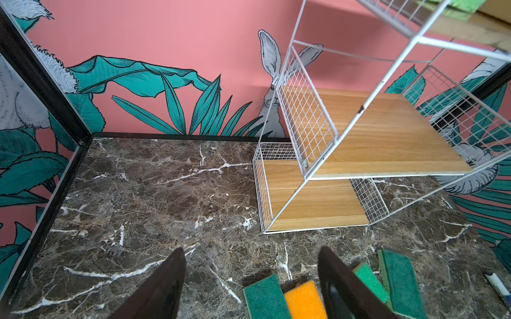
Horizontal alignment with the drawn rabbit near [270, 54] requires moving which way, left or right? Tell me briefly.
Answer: The drawn rabbit near [270, 54] lies to the gripper's right.
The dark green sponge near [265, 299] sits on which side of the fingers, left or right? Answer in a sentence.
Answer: From the hand's current position, the dark green sponge near [265, 299] is to the right.
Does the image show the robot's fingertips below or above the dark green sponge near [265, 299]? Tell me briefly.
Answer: The robot's fingertips appear above the dark green sponge near [265, 299] in the image.
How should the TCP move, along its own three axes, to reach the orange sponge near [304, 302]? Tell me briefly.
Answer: You'd move 108 mm right, 310 mm down and 127 mm forward.
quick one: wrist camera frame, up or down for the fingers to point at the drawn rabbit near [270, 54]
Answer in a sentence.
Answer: Seen from the hand camera, aiming at the drawn rabbit near [270, 54] calls for a shift up.
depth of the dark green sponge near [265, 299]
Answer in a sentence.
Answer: Along the camera's viewing axis, the dark green sponge near [265, 299] is 338 mm out.
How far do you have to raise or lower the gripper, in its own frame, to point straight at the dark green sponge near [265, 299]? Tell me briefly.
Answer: It's 294 mm down.
